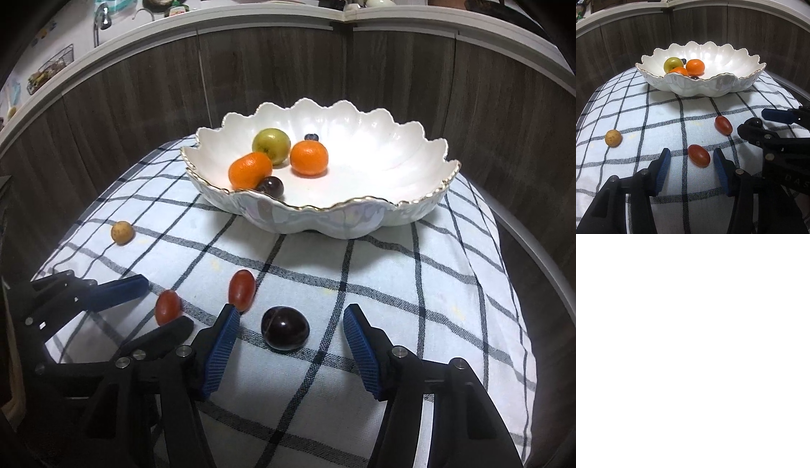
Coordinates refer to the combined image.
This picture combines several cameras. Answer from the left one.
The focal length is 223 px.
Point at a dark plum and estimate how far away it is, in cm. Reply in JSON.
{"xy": [285, 332], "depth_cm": 11.1}
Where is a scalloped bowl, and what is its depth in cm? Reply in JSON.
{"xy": [324, 219], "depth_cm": 12.7}
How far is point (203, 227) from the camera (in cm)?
20.6
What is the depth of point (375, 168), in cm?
25.8
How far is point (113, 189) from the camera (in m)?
0.277
